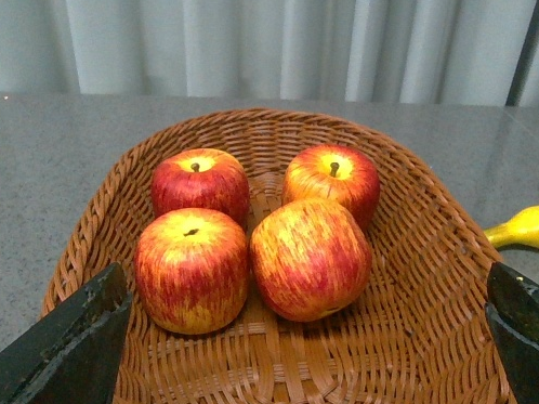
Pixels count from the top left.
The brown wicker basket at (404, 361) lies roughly 6.9 inches from the fingertips.
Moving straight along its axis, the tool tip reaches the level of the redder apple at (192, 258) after 3.9 inches.
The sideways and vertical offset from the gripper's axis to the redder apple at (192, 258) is 1.8 inches to the left and 3.2 inches down.
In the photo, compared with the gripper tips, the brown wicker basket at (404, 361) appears lower.
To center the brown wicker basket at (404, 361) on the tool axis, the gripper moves 2.8 inches to the right and 5.5 inches down.
